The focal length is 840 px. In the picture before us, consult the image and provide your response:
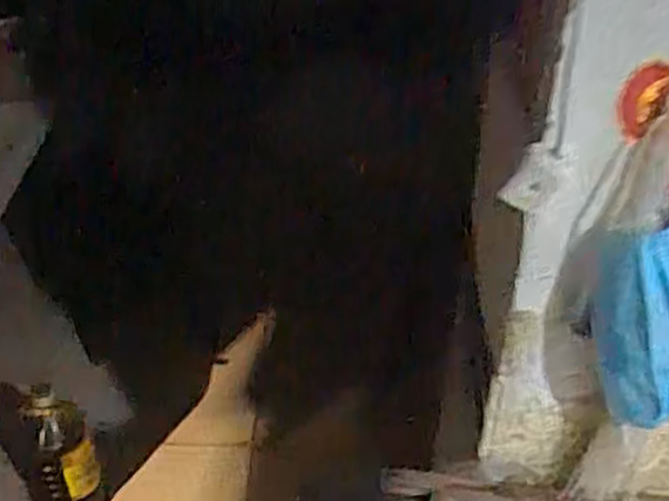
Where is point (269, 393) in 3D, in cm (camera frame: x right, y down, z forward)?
(-15.1, 33.2, 192.1)

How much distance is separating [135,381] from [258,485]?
39.7 centimetres

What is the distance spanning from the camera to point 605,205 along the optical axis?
62.0 cm

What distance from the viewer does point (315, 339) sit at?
183.2 centimetres

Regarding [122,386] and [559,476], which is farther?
[122,386]

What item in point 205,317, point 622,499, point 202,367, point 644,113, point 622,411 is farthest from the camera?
point 202,367

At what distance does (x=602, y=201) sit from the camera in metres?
0.619

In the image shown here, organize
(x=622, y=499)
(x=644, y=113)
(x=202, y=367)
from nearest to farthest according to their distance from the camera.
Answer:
(x=644, y=113) → (x=622, y=499) → (x=202, y=367)

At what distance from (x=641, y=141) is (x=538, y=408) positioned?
242mm

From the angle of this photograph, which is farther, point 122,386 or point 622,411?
point 122,386

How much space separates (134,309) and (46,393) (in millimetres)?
256

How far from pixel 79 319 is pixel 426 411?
78.3 cm

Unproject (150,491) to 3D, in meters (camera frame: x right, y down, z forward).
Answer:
(-0.412, 0.542, 1.814)

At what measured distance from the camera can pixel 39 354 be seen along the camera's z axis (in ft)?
6.216

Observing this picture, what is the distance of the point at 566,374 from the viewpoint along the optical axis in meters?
0.700

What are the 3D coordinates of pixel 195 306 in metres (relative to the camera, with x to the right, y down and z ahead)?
(-0.288, 0.116, 1.716)

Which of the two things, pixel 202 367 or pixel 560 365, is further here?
pixel 202 367

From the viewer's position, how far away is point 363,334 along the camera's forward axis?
1.799 m

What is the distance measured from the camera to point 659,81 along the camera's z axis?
1.868 ft

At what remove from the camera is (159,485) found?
71.37 inches

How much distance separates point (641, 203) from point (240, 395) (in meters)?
1.466

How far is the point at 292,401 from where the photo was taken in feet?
6.305

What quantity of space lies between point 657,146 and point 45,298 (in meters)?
1.472
